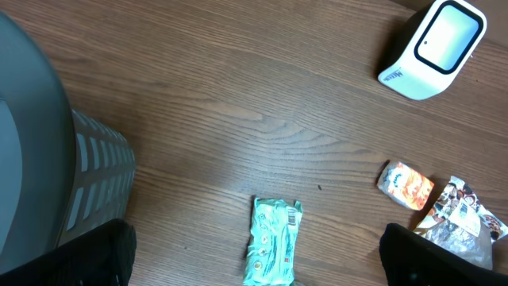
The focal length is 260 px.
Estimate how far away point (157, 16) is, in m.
0.377
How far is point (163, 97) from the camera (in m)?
0.374
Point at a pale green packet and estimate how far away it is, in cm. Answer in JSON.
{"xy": [275, 215], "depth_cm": 36.9}
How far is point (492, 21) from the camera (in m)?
0.460
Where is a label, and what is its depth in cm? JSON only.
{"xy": [464, 218], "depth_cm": 41.7}
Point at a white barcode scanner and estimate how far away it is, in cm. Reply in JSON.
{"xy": [443, 32], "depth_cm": 35.8}
